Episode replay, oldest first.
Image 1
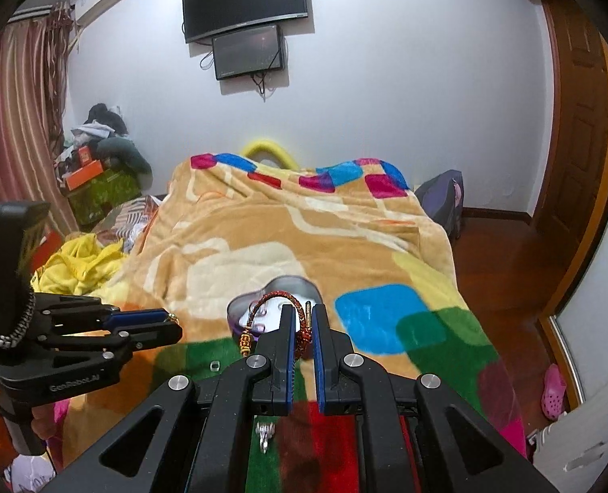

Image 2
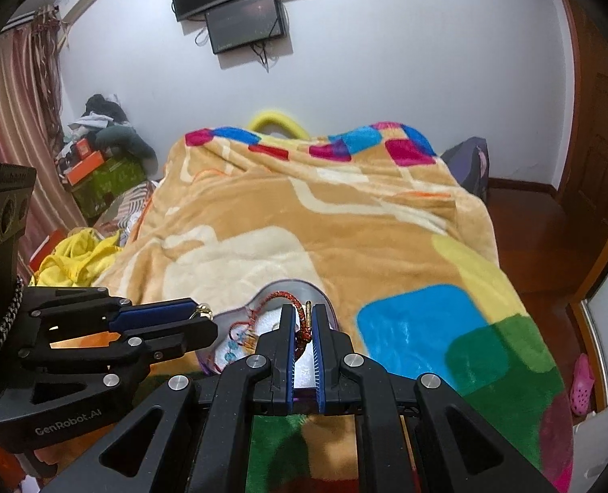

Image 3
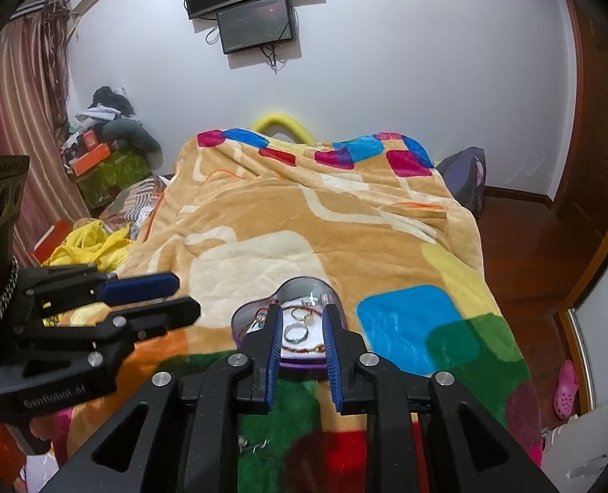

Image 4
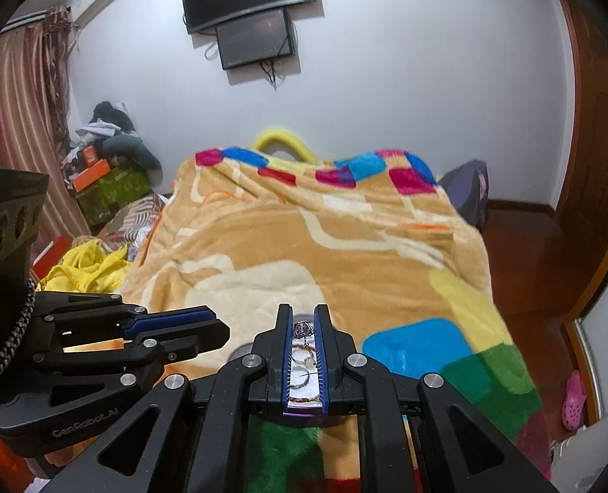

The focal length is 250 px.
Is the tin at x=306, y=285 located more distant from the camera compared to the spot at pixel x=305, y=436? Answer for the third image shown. yes
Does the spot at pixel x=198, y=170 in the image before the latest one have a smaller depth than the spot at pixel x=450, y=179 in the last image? yes
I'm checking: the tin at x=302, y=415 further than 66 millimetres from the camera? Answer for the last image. yes
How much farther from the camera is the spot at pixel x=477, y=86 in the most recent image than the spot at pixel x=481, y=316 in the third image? 693 millimetres
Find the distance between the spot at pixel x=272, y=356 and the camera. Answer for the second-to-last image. 81 millimetres
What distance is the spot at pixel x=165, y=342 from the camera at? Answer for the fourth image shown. 103 millimetres
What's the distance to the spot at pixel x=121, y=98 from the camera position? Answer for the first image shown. 1196 millimetres
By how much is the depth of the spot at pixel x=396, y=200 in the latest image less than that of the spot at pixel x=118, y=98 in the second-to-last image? 572 millimetres
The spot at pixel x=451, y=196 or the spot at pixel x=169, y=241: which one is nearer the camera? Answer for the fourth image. the spot at pixel x=169, y=241
